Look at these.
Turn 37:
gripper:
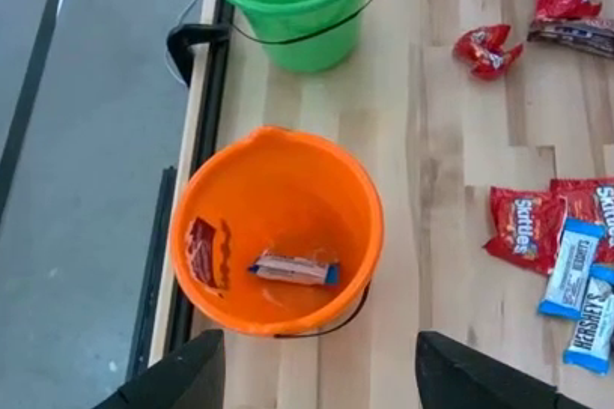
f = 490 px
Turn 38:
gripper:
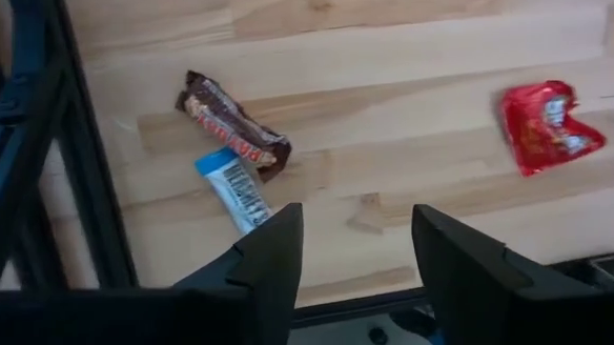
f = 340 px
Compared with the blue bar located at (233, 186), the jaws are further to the right in the image.
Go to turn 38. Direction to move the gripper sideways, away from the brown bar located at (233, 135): right.
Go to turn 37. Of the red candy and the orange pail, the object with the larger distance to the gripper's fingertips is the red candy.
